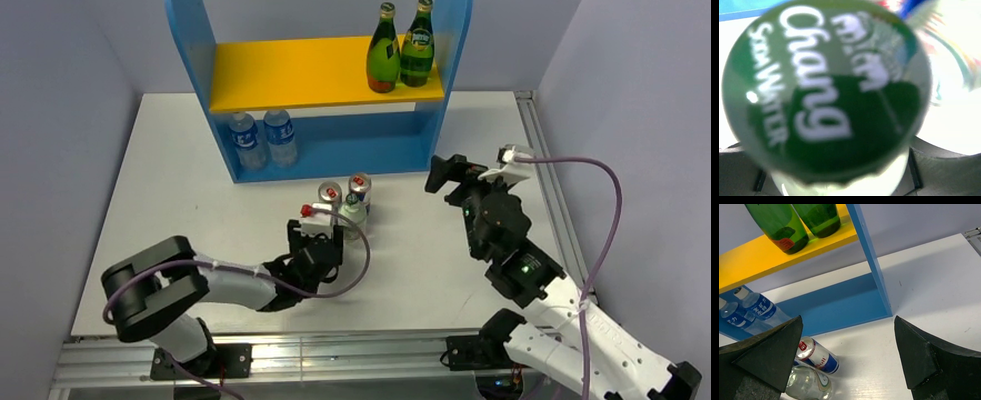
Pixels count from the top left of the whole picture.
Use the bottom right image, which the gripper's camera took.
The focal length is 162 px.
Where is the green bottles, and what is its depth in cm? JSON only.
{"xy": [784, 225], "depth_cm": 26.8}
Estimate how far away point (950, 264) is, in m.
0.502
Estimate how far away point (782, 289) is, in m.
0.757
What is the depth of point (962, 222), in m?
0.553
